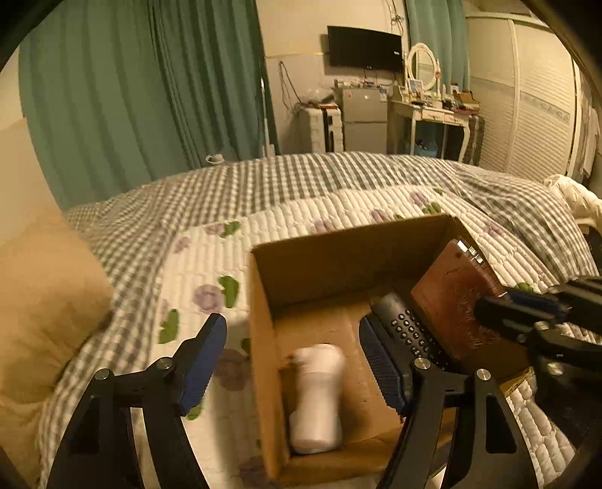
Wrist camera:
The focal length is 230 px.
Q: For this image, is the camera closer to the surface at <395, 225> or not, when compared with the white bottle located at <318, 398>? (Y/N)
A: N
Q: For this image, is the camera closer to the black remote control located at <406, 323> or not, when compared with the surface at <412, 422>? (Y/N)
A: N
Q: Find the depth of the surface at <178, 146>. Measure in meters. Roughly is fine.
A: Its depth is about 1.81 meters.
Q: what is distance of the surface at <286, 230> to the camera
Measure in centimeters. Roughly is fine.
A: Around 36 centimeters.
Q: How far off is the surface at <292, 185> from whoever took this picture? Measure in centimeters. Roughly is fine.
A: Looks like 44 centimeters.
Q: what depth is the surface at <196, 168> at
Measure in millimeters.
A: That's 2053 millimeters.
